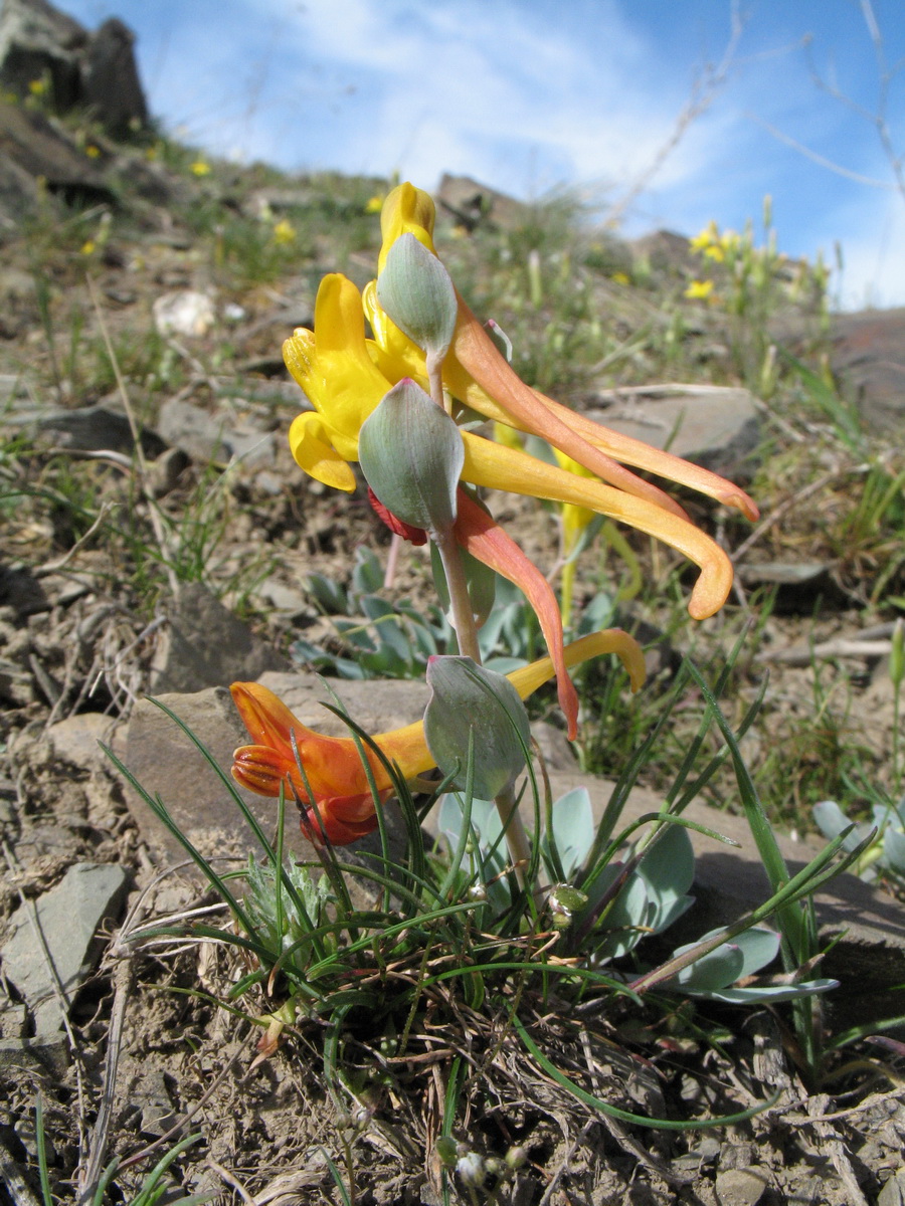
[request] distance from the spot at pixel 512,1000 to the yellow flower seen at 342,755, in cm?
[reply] 2.7
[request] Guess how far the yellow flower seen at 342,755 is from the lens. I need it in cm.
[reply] 8.7
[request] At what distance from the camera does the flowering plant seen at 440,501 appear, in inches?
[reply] 3.1
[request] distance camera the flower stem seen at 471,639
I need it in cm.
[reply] 8.6
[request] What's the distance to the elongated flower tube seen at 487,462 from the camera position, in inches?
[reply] 3.2
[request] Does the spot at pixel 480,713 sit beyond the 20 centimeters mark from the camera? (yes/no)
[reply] No
